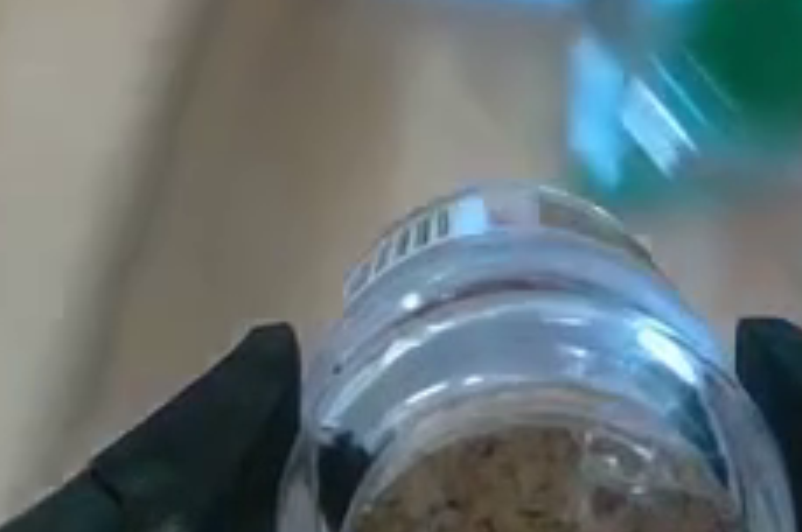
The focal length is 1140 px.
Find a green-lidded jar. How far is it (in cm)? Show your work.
Position in the image: (730, 92)
Endpoints: (659, 29), (789, 162)
Apparent size = sqrt((789 - 659)**2 + (162 - 29)**2) = 186 px
Real size ~ 4.0 cm
Depth = focal length * real size / apparent size = 1140 * 4.0 / 186 = 24.5 cm
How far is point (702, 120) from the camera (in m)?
0.234
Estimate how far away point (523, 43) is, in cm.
34.6
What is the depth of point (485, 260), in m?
0.096
